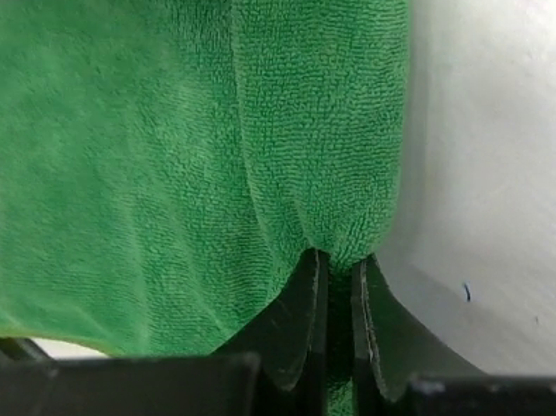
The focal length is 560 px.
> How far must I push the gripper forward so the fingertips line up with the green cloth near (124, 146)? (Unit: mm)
45 millimeters.
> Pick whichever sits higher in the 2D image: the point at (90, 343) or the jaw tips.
The jaw tips.
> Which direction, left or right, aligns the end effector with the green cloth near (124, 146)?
Left.
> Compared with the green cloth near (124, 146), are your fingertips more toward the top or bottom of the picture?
Bottom.
